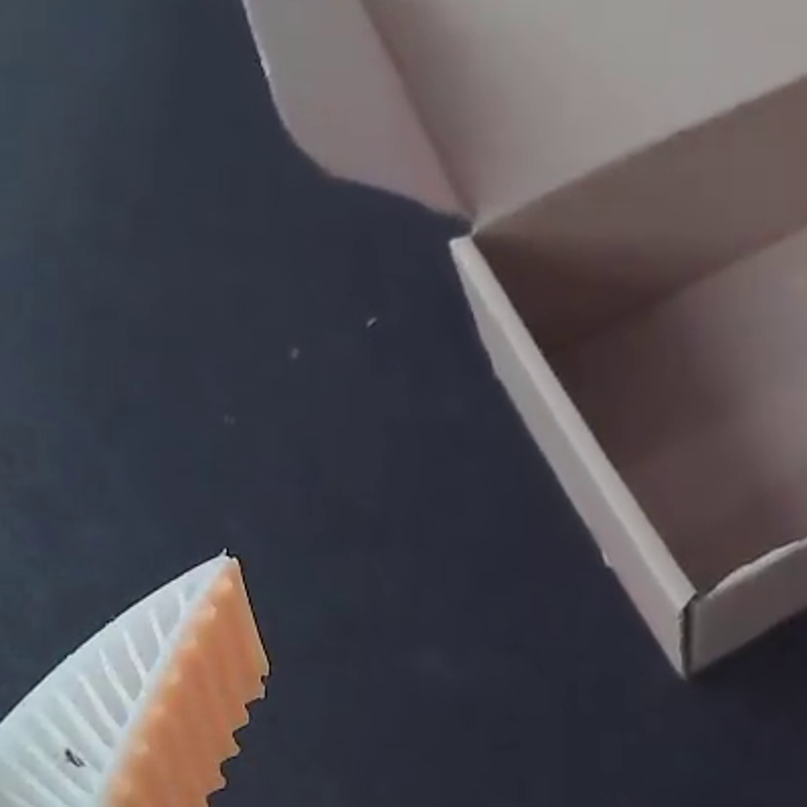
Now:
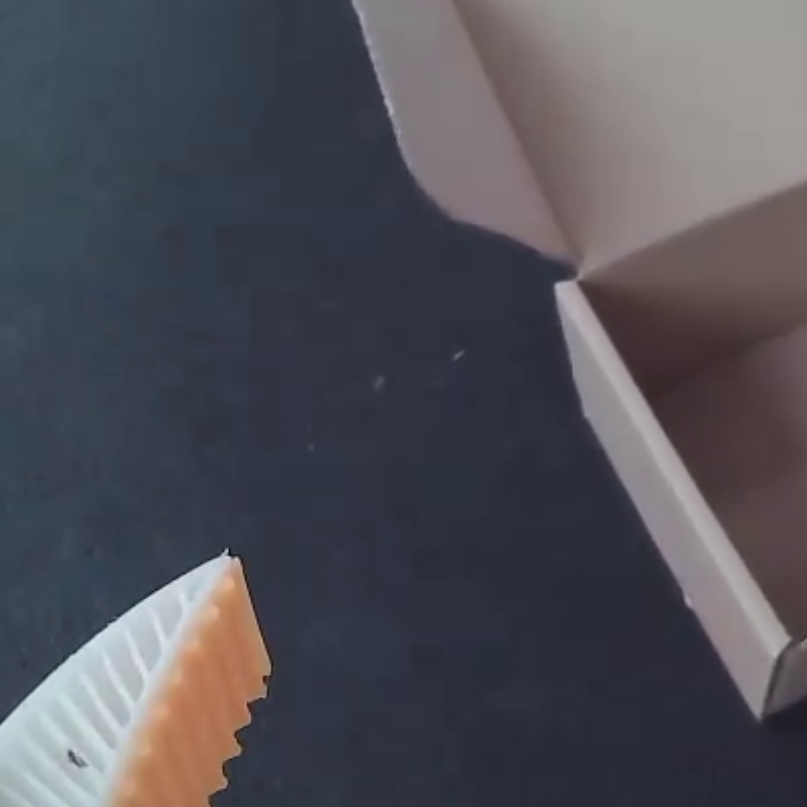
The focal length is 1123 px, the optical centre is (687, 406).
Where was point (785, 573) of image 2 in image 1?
[703, 525]
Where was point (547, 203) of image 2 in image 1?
[438, 159]
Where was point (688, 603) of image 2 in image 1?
[606, 560]
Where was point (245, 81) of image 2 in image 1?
[157, 62]
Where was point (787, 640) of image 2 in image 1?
[692, 593]
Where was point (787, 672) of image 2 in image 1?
[699, 626]
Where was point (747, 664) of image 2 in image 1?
[661, 620]
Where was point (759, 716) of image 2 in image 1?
[683, 675]
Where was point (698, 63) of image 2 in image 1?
[590, 11]
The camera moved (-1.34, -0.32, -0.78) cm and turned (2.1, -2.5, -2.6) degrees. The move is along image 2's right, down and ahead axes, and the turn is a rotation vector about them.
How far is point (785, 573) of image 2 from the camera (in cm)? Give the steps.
Match in image 1: (703, 525)
Lens distortion: small
With the camera's turn undone = (703, 525) rotated by (-2.1, 2.5, 2.6) degrees = (746, 569)
Shift in x = 746 - 785 = -39 px
Pixels from centre = 746 - 687 = 59 px
Depth = (focal length * move right - pixels from centre * move ahead) / shift = (1123 * (-1.34) - 59 * (-0.78)) / (-39) = (-1504.82 - (-46.02)) / (-39) = -1458.8 / (-39) = 37.4 cm
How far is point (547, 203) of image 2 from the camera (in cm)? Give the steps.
Match in image 1: (438, 159)
Lens distortion: too large to triangulate
Estimated depth ~ 31.8 cm
